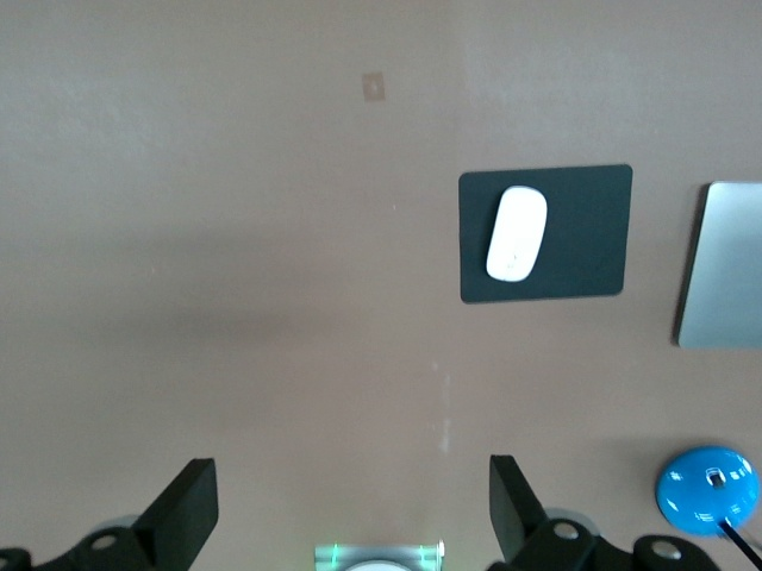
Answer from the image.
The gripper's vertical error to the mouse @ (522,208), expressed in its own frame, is 125 mm up.
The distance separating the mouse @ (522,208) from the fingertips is 447 mm.
